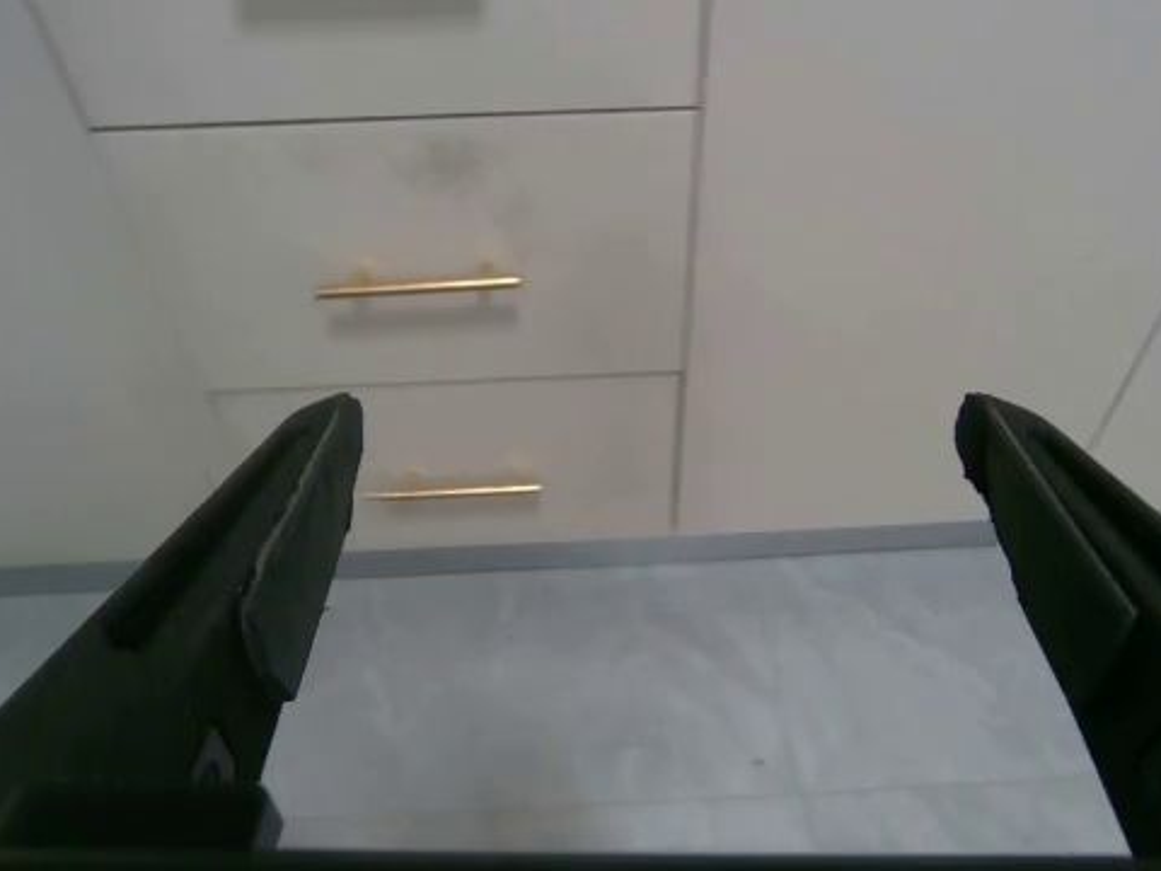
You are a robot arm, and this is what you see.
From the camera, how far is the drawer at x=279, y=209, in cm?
It's about 57.8 cm away.
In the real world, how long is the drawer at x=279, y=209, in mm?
410 mm, roughly.
